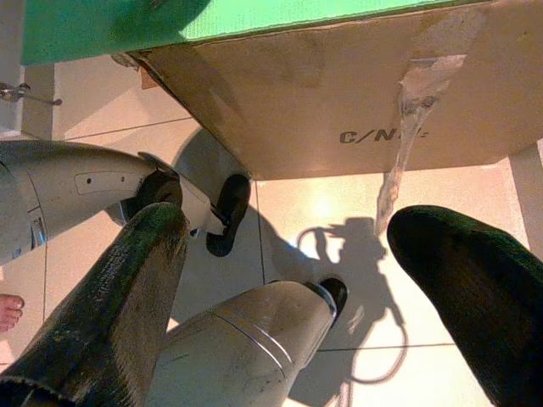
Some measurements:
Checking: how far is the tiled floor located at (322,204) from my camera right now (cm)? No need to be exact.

72 cm

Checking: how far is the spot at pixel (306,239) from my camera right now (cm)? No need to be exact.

71 cm

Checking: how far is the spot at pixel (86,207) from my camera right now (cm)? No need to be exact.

32 cm

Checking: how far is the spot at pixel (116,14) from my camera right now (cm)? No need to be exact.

29 cm

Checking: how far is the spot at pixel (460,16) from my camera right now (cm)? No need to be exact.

25 cm

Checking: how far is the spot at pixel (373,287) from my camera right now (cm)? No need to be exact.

67 cm

